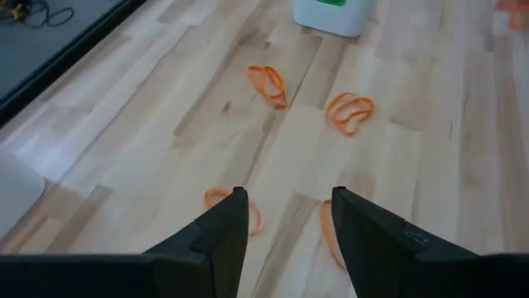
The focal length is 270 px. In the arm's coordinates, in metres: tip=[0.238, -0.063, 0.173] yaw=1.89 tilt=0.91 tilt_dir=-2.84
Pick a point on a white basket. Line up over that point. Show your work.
White basket: at (336, 16)
Where the gripper would land: (272, 270)
Gap right in the image ≈ 0.105 m
Gap up in the image ≈ 0.373 m
Image right, in the arm's axes = (cos(yaw), sin(yaw)) = (cos(1.89), sin(1.89)) = (-0.314, 0.949)
Image up, in the arm's axes = (-sin(yaw), cos(yaw)) = (-0.949, -0.314)
Move = gap right · image right + gap up · image up = 0.105 · (-0.314, 0.949) + 0.373 · (-0.949, -0.314) = (-0.387, -0.017) m
Goal = tip + move = (0.238, -0.063) + (-0.387, -0.017) = (-0.149, -0.080) m
Distance to move = √((-0.387)² + (-0.017)²) = 0.387 m
Already lined up (within 0.02 m)? 0.387 ≥ 0.02, so no
